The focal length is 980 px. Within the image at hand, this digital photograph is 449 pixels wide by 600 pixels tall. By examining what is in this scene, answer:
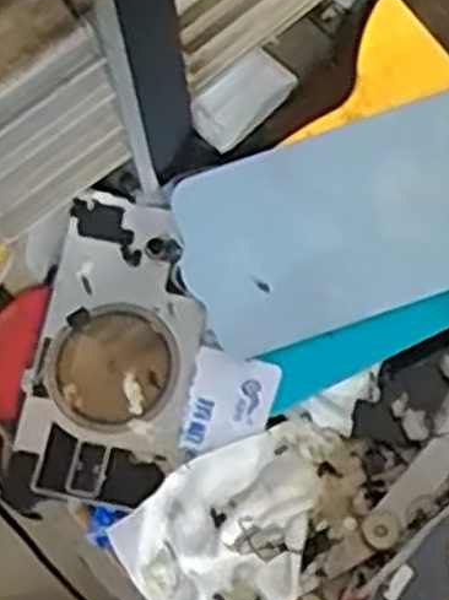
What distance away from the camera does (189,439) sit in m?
0.379

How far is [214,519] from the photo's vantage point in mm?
363

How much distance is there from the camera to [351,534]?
14.11 inches

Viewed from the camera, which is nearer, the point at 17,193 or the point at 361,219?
the point at 17,193

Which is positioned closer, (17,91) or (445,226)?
(17,91)

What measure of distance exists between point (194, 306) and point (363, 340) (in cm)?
7.0

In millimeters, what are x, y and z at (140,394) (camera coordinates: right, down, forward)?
(-33, 38, 387)

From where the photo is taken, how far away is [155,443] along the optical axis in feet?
1.246

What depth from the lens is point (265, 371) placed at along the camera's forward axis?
0.381 meters

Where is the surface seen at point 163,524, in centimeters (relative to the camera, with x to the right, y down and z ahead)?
(-2.3, 8.6, 36.9)

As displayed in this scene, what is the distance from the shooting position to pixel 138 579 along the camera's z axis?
1.197 feet

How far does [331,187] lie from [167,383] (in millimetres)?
102

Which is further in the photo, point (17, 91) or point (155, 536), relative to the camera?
point (155, 536)

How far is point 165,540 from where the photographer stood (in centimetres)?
36.8

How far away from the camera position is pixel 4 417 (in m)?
0.392

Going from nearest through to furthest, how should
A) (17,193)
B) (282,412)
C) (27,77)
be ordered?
1. (27,77)
2. (17,193)
3. (282,412)

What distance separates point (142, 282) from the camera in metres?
0.405

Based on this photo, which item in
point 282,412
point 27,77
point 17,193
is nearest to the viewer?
point 27,77

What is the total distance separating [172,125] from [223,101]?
42 mm

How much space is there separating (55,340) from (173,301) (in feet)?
0.166

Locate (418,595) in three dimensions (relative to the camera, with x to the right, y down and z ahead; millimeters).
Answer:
(57, 87, 282)

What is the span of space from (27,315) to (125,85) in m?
0.120
